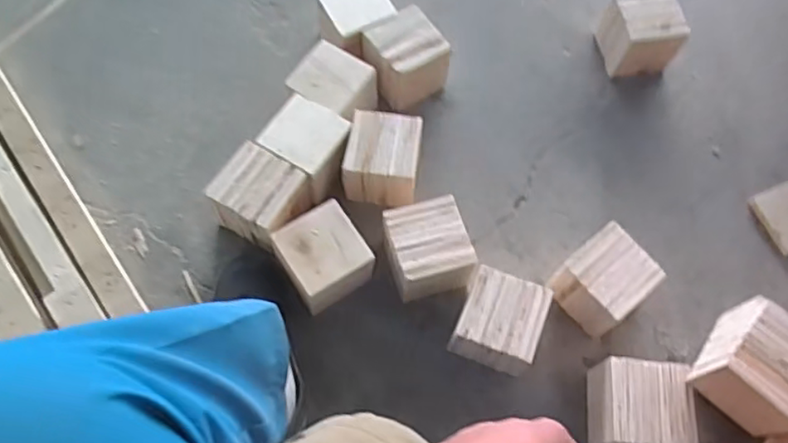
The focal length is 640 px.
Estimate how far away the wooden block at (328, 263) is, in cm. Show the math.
Edges: (300, 215), (348, 294)
True size ≈ 11.6 cm
Apparent size = √((348 - 300)² + (294 - 215)²) = 92 px
Depth = focal length × true size / apparent size = 640 × 11.6 / 92 = 80.7 cm
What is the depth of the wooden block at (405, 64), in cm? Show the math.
Edges: (387, 19), (430, 96)
True size ≈ 12.9 cm
Apparent size = √((430 - 387)² + (96 - 19)²) = 88 px
Depth = focal length × true size / apparent size = 640 × 12.9 / 88 = 93.8 cm
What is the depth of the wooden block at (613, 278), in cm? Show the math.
Edges: (567, 314), (639, 244)
True size ≈ 12.6 cm
Apparent size = √((639 - 567)² + (314 - 244)²) = 100 px
Depth = focal length × true size / apparent size = 640 × 12.6 / 100 = 80.6 cm
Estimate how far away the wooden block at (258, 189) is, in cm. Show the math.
Edges: (288, 162), (230, 230)
True size ≈ 11.8 cm
Apparent size = √((288 - 230)² + (230 - 162)²) = 89 px
Depth = focal length × true size / apparent size = 640 × 11.8 / 89 = 84.9 cm
